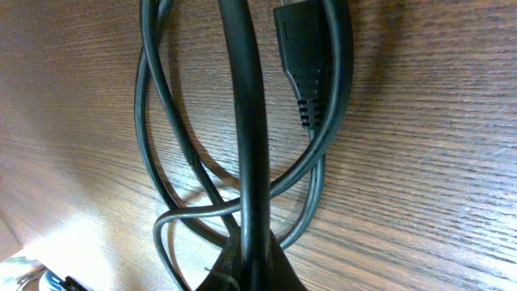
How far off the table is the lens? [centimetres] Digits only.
8.6
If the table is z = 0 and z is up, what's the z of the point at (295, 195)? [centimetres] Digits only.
0.0
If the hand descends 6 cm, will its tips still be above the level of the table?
no
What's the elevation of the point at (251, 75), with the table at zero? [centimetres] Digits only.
3.7
